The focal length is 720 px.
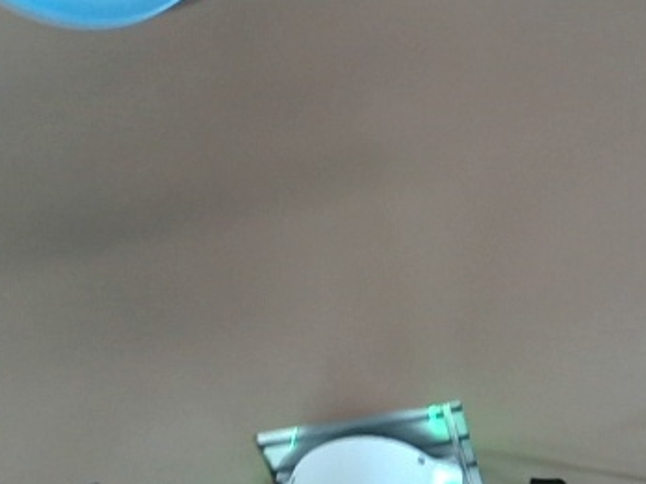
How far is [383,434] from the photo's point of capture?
2.192ft

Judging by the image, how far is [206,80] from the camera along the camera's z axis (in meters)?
0.48

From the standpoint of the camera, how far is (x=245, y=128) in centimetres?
50.3

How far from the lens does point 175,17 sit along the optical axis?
463mm

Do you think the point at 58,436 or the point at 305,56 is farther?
the point at 58,436

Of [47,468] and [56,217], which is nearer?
[56,217]

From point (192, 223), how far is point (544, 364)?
31.7cm

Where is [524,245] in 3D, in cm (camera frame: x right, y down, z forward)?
(15.4, 0.3, 54.2)

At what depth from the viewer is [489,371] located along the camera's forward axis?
0.62 m

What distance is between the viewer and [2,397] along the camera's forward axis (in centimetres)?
66.9

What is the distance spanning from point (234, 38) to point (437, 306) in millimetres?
263

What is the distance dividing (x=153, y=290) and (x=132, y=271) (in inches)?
0.90

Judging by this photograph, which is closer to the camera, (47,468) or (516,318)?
(516,318)

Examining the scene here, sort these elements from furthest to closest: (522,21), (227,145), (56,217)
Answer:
(56,217) > (227,145) > (522,21)

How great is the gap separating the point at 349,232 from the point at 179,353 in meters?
0.19

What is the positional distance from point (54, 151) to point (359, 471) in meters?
0.37

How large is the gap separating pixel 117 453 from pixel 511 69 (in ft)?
1.67

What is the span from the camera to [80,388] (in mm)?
657

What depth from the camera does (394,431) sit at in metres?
0.66

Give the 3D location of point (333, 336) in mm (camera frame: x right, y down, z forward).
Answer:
(9, 79, 604)

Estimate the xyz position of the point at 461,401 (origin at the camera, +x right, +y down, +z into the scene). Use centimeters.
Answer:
(12.4, 14.2, 63.9)

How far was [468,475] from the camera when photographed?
0.69m

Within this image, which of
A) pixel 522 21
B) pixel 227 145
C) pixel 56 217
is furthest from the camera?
pixel 56 217
